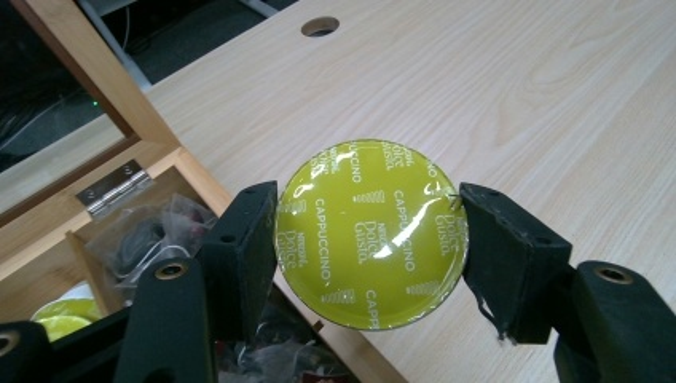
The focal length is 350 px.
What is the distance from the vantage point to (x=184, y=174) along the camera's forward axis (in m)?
0.21

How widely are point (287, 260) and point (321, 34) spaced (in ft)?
1.33

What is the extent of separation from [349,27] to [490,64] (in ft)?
0.58

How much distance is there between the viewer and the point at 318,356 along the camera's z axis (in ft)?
0.49

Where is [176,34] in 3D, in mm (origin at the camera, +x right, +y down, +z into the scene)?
(-921, -895, 1954)

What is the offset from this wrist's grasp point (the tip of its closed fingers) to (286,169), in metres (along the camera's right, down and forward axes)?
(-0.054, -0.026, 0.185)

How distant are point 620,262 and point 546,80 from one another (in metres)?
0.18

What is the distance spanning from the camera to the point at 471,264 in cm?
9.1

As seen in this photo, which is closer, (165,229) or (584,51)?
(165,229)

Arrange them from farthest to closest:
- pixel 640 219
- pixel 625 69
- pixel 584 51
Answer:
pixel 584 51 → pixel 625 69 → pixel 640 219

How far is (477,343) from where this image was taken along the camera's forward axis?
0.639 ft

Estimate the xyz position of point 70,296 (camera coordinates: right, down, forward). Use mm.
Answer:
(-146, 57, 188)

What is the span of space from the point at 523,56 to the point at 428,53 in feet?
0.31

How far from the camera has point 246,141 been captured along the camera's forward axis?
1.079 ft

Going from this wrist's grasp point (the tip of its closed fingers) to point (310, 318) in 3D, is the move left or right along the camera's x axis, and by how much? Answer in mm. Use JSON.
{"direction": "left", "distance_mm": 21}

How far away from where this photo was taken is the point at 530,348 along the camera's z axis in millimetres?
189

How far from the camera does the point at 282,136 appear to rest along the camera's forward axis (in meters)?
0.33

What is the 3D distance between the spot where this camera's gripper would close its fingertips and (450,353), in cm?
12.8

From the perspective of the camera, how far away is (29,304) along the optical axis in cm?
19.7

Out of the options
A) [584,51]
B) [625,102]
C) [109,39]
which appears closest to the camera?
[625,102]

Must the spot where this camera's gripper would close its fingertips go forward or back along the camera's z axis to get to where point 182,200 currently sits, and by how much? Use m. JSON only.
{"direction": "forward", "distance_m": 0.100}

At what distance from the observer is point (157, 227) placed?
0.690ft

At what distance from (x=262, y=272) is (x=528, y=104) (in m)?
0.30

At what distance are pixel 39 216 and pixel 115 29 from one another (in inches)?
85.83

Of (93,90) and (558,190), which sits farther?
(558,190)

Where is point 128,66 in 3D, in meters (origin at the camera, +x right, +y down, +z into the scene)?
(-1.082, -0.647, 1.770)

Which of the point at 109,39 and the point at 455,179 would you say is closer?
the point at 455,179
